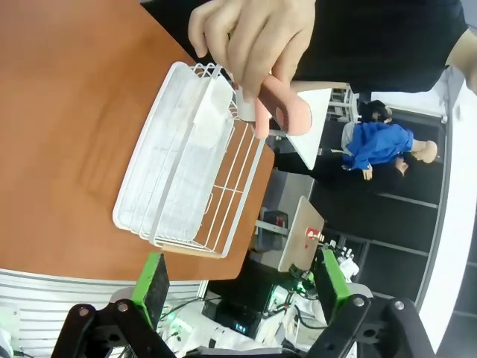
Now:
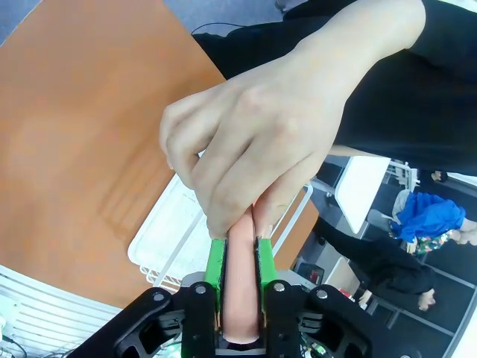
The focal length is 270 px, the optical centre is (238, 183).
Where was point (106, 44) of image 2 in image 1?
[62, 17]
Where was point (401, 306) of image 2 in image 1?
[370, 237]
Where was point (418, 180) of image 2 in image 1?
[359, 115]
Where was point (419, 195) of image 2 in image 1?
[365, 124]
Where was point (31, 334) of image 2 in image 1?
[38, 341]
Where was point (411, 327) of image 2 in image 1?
[384, 254]
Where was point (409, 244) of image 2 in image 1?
[365, 171]
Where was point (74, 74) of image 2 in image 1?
[35, 49]
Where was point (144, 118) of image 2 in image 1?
[106, 82]
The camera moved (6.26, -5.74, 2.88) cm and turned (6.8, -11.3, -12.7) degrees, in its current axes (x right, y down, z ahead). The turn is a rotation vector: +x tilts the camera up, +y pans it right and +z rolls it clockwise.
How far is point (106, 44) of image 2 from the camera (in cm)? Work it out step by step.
Match in image 1: (62, 17)
Lens distortion: too large to triangulate
Estimated depth ~ 39.6 cm
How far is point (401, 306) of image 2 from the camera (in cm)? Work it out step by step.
Match in image 1: (370, 237)
Lens distortion: too large to triangulate
Estimated depth ~ 356.1 cm
